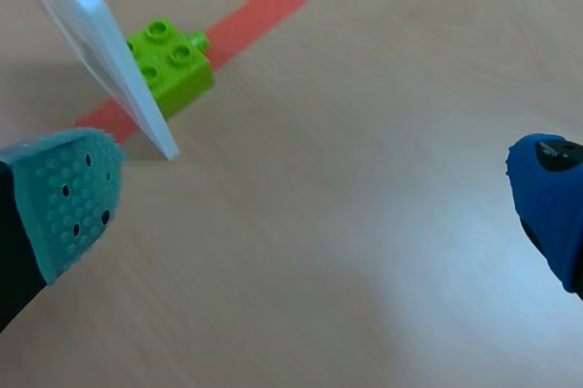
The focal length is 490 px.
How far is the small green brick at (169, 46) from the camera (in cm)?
21.4
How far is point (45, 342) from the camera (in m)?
0.173
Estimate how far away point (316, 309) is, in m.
0.187
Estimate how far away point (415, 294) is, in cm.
19.3
